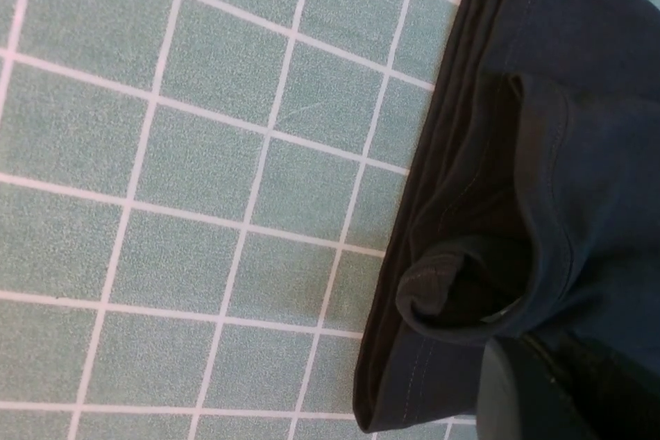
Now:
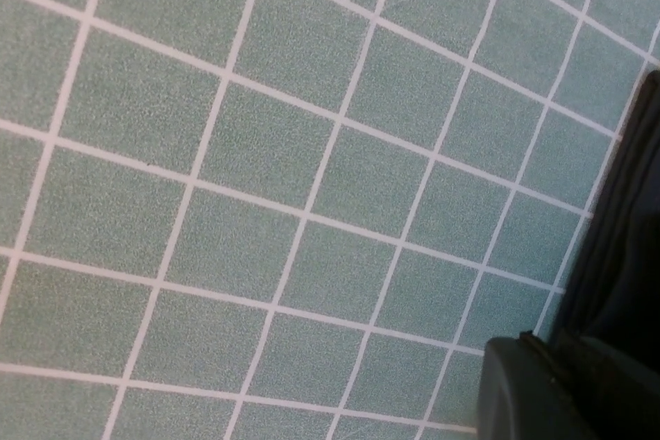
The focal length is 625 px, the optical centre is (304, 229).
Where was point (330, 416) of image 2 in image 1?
out of view
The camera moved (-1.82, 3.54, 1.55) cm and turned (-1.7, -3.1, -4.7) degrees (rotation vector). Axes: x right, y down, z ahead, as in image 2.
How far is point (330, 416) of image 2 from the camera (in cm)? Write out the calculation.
In image 1: out of view, so can't triangulate
Estimated depth ≈ 27.5 cm
